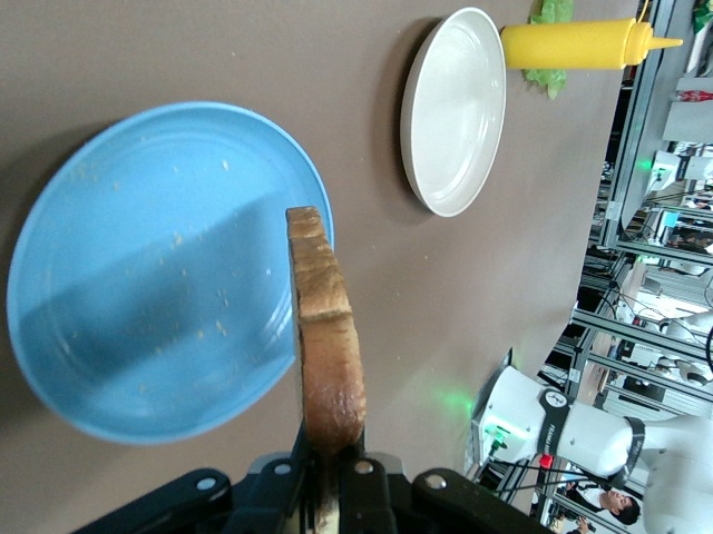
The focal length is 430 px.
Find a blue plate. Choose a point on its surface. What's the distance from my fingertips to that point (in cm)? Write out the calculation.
Where the fingertips would meet: at (333, 434), depth ≈ 16.4 cm
Blue plate: at (149, 294), depth ≈ 24.3 cm
Forward = object depth - fingertip depth = 24.3 - 16.4 = 7.9 cm
Right of the fingertips ≈ -10.8 cm
Down from the fingertips ≈ -4.9 cm
Straight-line distance = √(forward² + right² + down²) = √(7.9² + (-10.8)² + (-4.9)²) = 14.2 cm
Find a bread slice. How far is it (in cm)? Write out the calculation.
Pixel: (325, 333)
Opposite edges: (295, 333), (353, 327)
Size in the image = √((353 - 295)² + (333 - 327)²) = 58 px
Real size ≈ 1.8 cm
Depth = focal length × real size / size in the image = 430 × 1.8 / 58 = 13.3 cm
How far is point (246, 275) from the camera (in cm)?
29.4
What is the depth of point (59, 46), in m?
0.192
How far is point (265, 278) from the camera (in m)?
0.308
